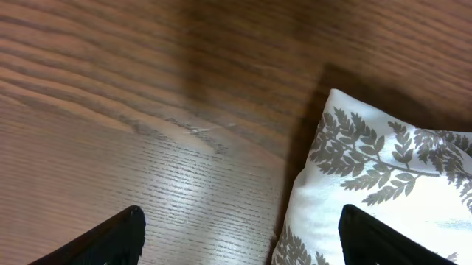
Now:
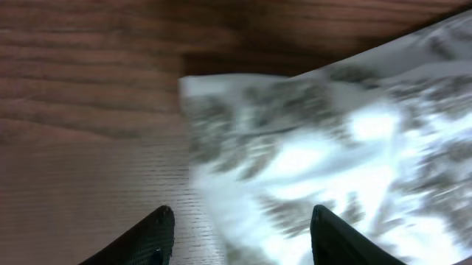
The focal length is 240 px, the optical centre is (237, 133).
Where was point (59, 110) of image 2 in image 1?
[282, 141]
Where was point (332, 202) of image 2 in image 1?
out of view
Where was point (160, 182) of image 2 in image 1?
hidden
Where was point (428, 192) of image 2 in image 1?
out of view
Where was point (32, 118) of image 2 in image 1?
[258, 141]
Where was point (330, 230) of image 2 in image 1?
on the gripper
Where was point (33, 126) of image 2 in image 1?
[256, 147]
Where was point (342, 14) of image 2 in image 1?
out of view
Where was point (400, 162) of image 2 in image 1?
out of view
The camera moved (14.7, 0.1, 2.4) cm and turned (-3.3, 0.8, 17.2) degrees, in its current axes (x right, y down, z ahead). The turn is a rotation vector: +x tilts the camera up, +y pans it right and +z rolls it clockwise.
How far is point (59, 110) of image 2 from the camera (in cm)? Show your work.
Same point in image 1: (282, 141)
Lens distortion: small
Corrected for the turn = (282, 141) rotated by (3.3, -0.8, -17.2) degrees = (277, 114)
Disparity in x = 277 - 59 = 218 px
Pixels from centre = 277 - 237 = 40 px
Depth = (focal length × move right - pixels from centre × move ahead) / disparity = (240 × 14.7 - 40 × 2.4) / 218 = (3528 - 96) / 218 = 3432 / 218 = 15.7 cm
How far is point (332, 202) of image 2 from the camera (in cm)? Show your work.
Same point in image 1: out of view, so can't triangulate
Depth by eye ≈ 19.8 cm
